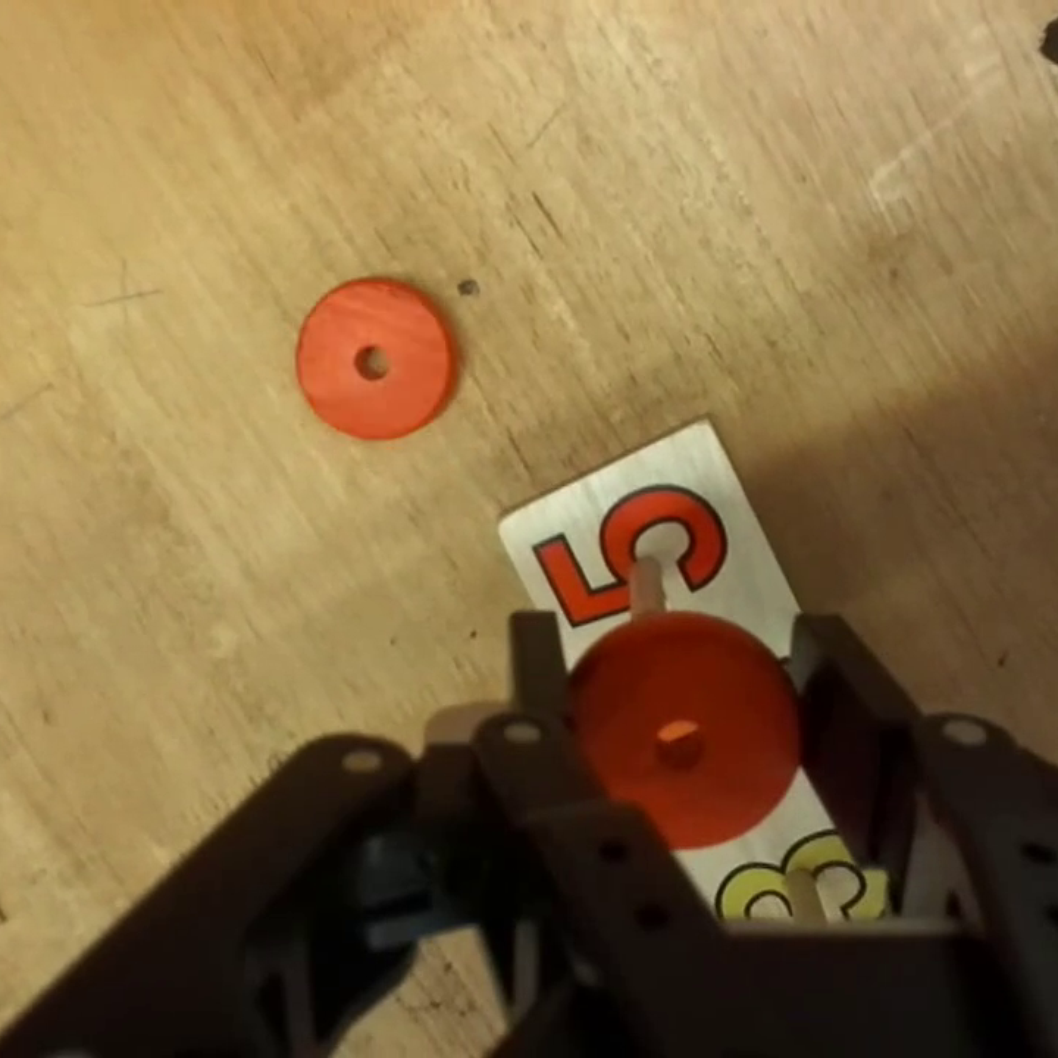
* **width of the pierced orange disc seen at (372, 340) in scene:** 4 centimetres.
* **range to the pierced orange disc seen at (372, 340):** 24 centimetres.
